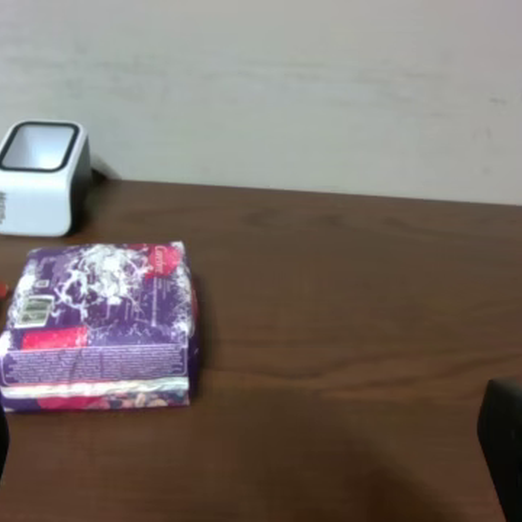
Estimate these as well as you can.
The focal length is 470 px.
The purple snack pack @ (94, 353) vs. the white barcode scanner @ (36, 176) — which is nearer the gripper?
The purple snack pack
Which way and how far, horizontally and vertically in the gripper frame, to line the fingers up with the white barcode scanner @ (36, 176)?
Left by 19.3 cm; down by 4.4 cm
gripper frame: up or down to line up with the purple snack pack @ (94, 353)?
Down
